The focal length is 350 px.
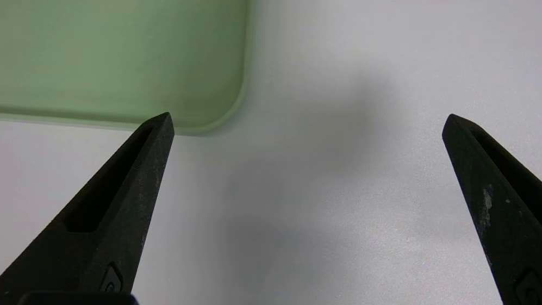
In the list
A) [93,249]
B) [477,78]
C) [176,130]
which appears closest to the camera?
[93,249]

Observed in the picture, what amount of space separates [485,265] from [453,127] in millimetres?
131

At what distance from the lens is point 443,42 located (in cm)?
19.5

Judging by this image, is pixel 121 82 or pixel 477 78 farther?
pixel 121 82

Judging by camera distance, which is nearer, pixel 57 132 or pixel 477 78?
pixel 477 78

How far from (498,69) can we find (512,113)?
26 mm

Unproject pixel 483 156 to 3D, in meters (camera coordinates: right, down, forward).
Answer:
(0.056, 0.001, 0.092)

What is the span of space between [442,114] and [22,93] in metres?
0.274

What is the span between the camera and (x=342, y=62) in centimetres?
20.6

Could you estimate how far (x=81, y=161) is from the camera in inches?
9.45

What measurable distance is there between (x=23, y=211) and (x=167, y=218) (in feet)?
0.357

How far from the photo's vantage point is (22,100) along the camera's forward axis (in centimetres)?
24.4

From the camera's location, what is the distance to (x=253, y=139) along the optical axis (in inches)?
8.59

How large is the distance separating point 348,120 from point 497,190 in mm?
126

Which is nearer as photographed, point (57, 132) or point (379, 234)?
point (379, 234)

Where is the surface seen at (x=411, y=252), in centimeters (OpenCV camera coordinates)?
(8.2, 5.8, 20.5)

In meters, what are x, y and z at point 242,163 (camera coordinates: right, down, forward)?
(-0.018, 0.007, 0.220)

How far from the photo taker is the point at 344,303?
0.701 ft

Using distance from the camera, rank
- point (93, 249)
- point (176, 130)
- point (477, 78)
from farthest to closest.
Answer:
1. point (176, 130)
2. point (477, 78)
3. point (93, 249)

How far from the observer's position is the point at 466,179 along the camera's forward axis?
0.332 feet

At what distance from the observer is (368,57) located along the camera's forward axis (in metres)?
0.203

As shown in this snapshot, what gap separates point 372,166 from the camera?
0.206 m

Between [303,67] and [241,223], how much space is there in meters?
0.103
